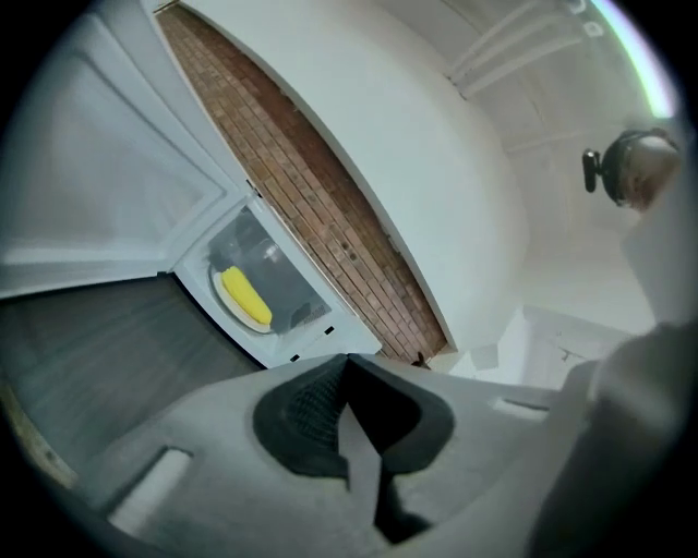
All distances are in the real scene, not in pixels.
<question>Tell me the distance between point (x=400, y=280) and point (x=291, y=338). Answer in a sentence.</question>
<answer>From point (x=400, y=280) to point (x=291, y=338) it is 77.7 centimetres.</answer>
<question>Let me know the depth of point (x=331, y=174). Answer in a sentence.</question>
<answer>The camera's distance to point (x=331, y=174) comes out to 75.0 centimetres.</answer>
<question>Compared to point (x=211, y=235), how much farther from the lens is point (x=443, y=193)? Answer in a sentence.</question>
<answer>Along the optical axis, point (x=443, y=193) lies beyond point (x=211, y=235) by 55.0 centimetres.</answer>
<question>which is deeper point (x=291, y=338) or point (x=359, y=159)
Answer in a sentence.</question>
<answer>Of point (x=291, y=338) and point (x=359, y=159), the camera is farther from point (x=359, y=159).</answer>
<question>Please tell me the depth of point (x=396, y=301) as seen from the camera. Answer in a sentence.</question>
<answer>From the viewpoint of this photo, point (x=396, y=301) is 99.4 centimetres away.</answer>
